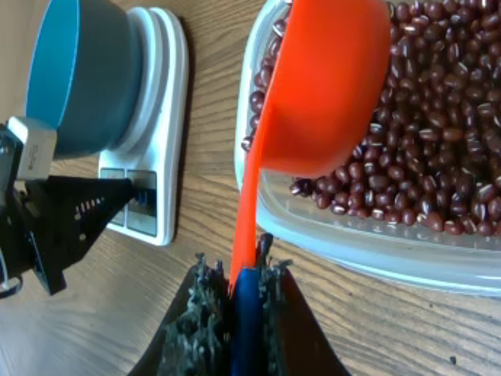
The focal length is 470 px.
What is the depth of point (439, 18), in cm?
18.8
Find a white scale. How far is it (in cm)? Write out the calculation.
Position in the image: (144, 157)
Edge pixels: (133, 237), (153, 8)
Span in pixels = sqrt((153 - 133)**2 + (237 - 8)**2) = 230 px
Physical span ~ 21.0 cm
Distance = focal length * physical span / span in pixels = 470 * 21.0 / 230 = 42.9 cm
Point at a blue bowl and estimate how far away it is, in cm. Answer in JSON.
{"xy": [86, 71], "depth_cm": 36.2}
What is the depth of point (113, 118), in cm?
39.5
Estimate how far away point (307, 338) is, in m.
0.065
